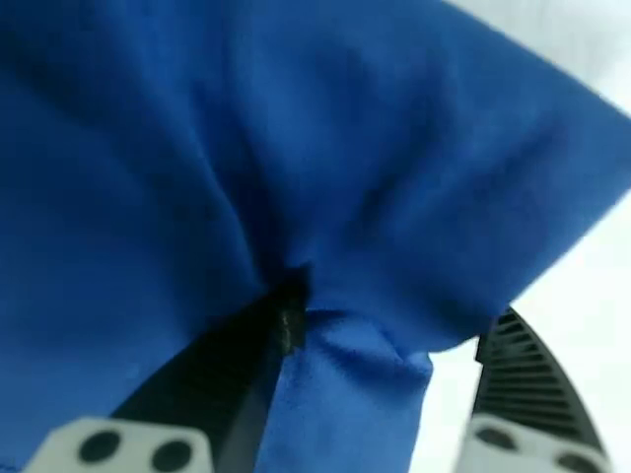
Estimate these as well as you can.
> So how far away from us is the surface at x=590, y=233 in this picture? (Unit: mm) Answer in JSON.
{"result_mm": 123}
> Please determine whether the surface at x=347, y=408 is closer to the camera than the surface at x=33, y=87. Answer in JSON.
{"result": false}
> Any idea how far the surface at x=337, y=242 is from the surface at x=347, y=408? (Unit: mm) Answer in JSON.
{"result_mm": 55}
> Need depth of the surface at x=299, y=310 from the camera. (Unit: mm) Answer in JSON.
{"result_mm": 123}
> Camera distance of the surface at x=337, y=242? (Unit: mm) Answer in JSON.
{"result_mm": 124}
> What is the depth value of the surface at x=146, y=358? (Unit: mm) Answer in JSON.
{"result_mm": 138}
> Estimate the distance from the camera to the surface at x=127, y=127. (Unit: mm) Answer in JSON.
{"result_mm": 111}
